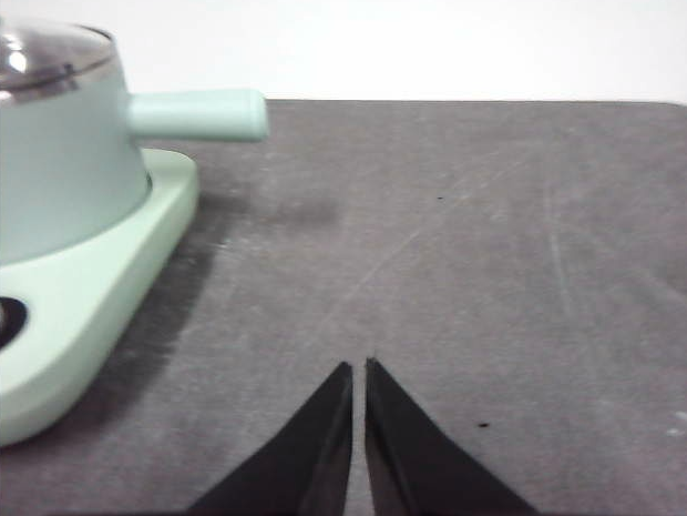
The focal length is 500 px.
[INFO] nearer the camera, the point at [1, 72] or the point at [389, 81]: the point at [1, 72]
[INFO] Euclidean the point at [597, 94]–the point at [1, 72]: 67.7cm
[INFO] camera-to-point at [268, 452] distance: 8.2cm
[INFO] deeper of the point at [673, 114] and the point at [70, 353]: the point at [673, 114]
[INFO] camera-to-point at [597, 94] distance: 66.9cm
